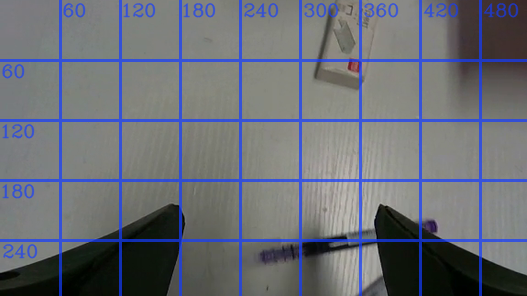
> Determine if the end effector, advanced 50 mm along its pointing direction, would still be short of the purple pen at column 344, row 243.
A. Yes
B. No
B. No
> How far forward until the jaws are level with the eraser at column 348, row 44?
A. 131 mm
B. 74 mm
A. 131 mm
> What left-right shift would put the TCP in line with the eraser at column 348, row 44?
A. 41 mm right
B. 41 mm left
A. 41 mm right
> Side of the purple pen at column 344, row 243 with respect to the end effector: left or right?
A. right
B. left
A. right
